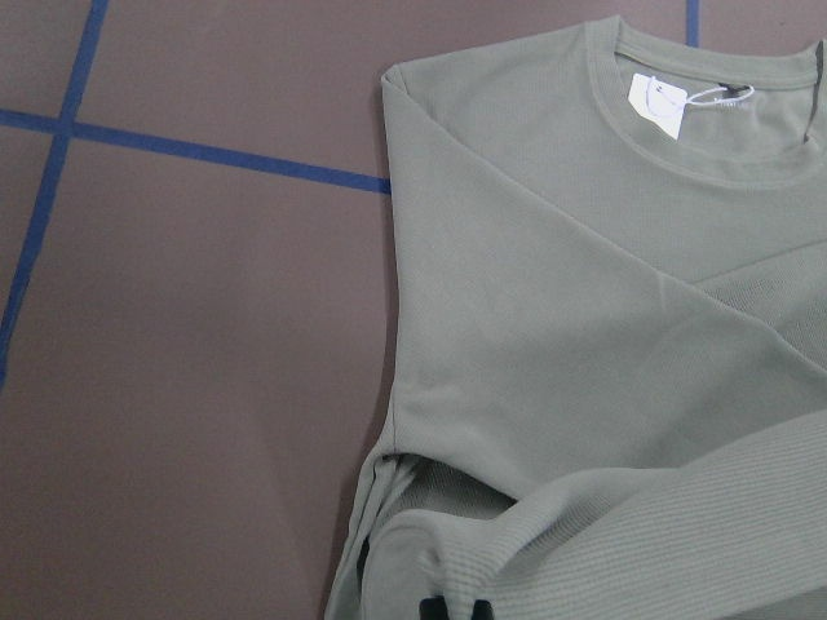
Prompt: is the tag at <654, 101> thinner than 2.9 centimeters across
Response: no

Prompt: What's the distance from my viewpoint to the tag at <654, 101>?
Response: I'd estimate 41.8 centimeters.

